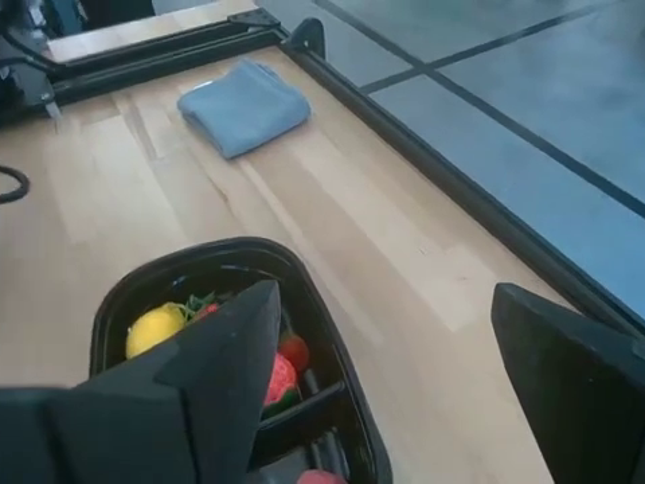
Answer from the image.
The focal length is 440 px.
Q: Measuring the yellow lemon's sideways offset from the gripper along the camera's right-to-left axis, is it negative or positive?
A: positive
Q: Would the yellow lemon survive a crop that discards the left half of the image?
A: no
